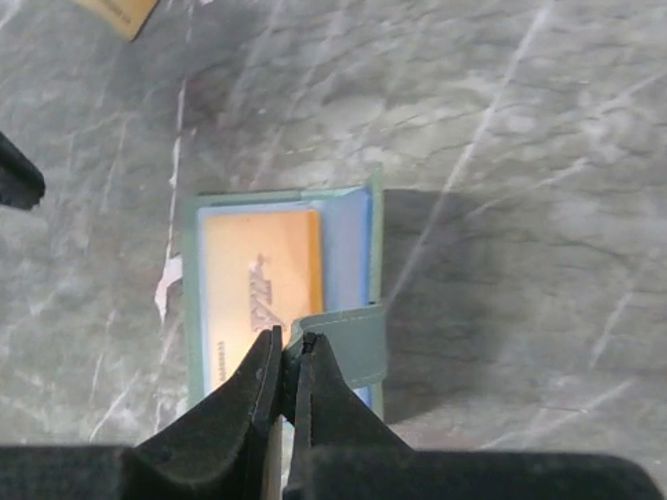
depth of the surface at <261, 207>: 26 cm
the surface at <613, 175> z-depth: 22 cm
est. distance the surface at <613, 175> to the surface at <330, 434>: 17 cm
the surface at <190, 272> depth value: 28 cm
